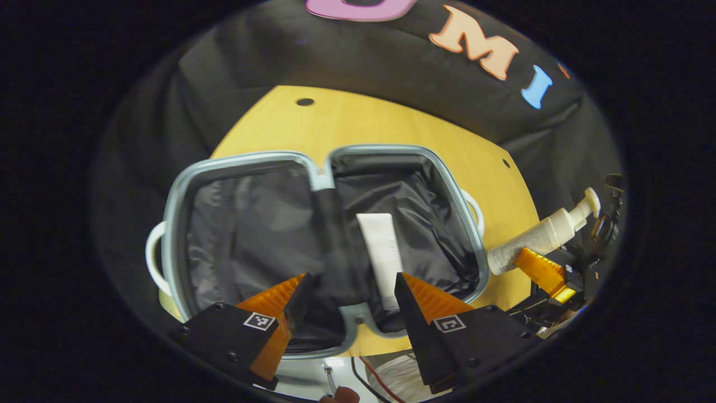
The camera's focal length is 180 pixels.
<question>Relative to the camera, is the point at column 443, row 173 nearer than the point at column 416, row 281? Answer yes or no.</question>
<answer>no</answer>
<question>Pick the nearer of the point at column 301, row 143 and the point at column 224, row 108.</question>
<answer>the point at column 301, row 143</answer>
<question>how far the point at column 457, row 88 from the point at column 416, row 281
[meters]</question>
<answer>about 0.666 m</answer>
